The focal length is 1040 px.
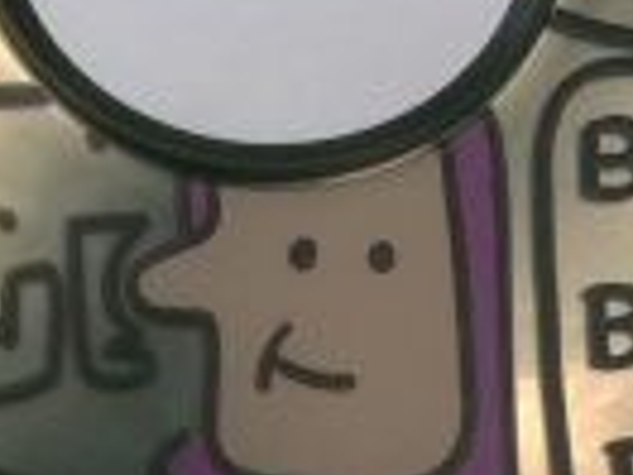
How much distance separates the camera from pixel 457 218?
0.088m

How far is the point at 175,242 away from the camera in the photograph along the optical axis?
0.276 feet

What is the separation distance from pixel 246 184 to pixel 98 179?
12mm

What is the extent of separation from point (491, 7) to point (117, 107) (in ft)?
0.802

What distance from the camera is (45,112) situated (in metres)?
0.086

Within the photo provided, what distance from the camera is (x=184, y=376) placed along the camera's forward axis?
0.082 meters

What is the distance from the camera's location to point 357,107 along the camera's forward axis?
0.917ft

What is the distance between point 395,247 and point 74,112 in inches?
1.13

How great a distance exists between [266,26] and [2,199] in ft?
0.762

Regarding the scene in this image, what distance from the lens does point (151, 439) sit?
8.0 centimetres

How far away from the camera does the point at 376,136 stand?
89 mm

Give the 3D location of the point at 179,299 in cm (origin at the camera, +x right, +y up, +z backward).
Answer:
(-1.1, -0.5, -8.3)

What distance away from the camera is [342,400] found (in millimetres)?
83

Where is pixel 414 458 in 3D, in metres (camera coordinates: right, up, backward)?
(0.007, -0.017, -0.083)

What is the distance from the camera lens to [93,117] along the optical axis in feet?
0.283

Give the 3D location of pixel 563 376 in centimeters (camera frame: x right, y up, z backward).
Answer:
(1.9, -1.1, -8.7)
